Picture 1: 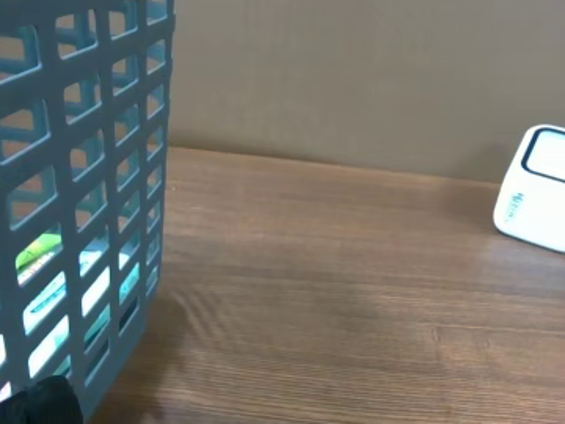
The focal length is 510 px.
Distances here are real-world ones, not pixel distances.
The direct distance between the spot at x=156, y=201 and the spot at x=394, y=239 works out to 25.7 centimetres.
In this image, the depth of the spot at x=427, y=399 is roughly 31.4 centimetres.
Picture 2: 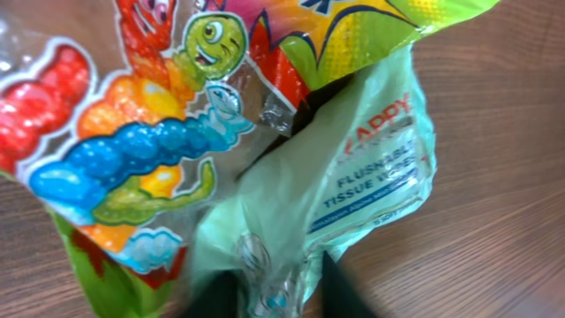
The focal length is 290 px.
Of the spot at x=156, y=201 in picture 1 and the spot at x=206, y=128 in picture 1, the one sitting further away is the spot at x=206, y=128 in picture 1.
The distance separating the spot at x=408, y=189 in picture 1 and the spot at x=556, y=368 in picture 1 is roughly 28.3 centimetres.
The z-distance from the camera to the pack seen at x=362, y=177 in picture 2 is 8.9 centimetres.
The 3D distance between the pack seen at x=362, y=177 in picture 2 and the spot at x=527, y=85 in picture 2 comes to 19.2 centimetres.
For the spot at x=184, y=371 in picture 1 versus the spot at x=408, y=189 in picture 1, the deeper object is the spot at x=408, y=189 in picture 1.
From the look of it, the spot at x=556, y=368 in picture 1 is 33.9 centimetres from the camera.
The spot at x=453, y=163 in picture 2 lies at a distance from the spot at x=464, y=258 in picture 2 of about 9.7 centimetres.
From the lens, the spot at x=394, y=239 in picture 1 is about 48.2 centimetres away.
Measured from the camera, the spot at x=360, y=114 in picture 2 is 8.5 centimetres away.
